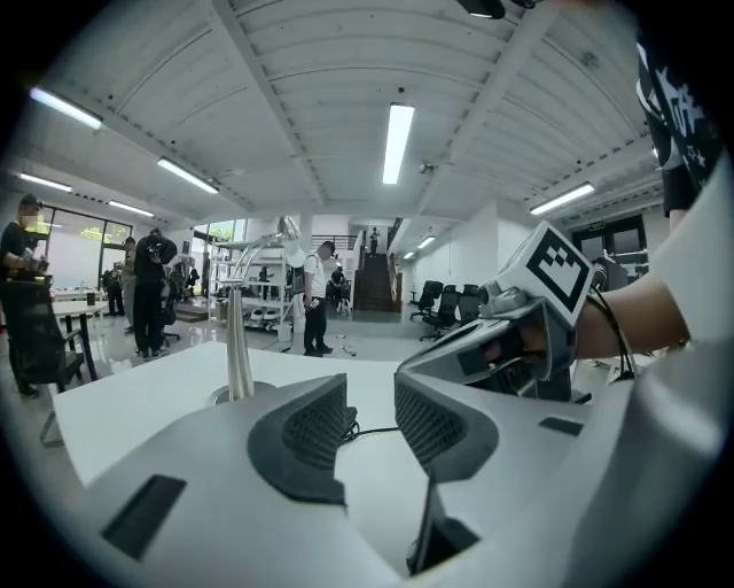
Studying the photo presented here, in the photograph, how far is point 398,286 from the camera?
450.0cm

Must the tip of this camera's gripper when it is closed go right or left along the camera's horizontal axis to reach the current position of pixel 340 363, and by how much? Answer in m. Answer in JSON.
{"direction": "left", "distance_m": 0.100}

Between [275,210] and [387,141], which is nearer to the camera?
[387,141]

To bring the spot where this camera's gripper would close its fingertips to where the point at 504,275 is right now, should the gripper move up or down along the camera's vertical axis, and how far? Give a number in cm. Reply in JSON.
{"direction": "up", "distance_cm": 6.8}

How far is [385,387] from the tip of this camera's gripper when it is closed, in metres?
0.36

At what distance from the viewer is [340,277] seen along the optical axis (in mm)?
4372

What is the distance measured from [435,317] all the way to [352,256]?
8.197ft

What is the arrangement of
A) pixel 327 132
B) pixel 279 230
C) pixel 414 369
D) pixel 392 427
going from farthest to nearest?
1. pixel 327 132
2. pixel 279 230
3. pixel 392 427
4. pixel 414 369

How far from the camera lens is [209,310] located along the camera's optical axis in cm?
296.5

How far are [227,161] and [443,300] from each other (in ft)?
15.02

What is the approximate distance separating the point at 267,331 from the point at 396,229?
3.83 m

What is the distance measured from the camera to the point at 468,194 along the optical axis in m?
2.72

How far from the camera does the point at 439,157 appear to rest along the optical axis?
1.96 meters

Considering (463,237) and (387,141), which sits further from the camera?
(463,237)

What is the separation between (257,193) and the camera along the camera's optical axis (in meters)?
2.94

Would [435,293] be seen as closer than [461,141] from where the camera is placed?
No

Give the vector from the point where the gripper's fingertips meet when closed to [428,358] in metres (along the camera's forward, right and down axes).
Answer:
(0.025, 0.042, 0.003)

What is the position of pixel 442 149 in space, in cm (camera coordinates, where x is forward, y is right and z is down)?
(179.7, 96.2, -185.9)

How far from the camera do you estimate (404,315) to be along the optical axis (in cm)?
463.7

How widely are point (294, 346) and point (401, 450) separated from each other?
108.90 inches

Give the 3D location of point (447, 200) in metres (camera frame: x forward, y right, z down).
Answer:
(3.013, 1.559, -1.797)

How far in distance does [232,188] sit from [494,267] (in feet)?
16.99

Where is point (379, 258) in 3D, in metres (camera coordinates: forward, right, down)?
(4.541, 0.274, -0.865)

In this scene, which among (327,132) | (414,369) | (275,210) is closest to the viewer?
(414,369)

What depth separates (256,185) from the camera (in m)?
2.65

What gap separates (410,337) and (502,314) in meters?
3.60

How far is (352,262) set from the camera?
4401 mm
